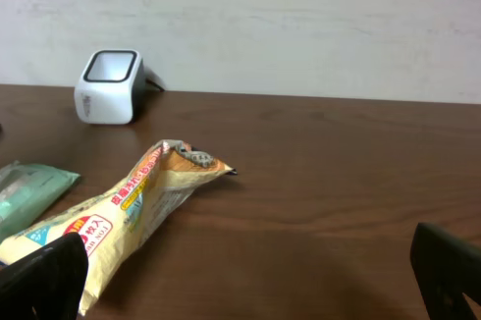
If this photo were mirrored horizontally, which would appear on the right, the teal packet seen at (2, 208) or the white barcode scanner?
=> The teal packet.
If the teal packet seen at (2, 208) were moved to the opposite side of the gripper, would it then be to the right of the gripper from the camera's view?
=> Yes.
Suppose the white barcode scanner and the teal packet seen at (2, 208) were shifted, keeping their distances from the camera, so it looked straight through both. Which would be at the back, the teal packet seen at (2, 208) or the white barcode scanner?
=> The white barcode scanner.
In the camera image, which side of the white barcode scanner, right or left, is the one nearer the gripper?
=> Right.
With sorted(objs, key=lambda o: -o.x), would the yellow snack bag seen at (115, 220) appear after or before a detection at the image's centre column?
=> After.
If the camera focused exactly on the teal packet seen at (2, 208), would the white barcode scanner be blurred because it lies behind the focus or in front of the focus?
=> Behind the focus.
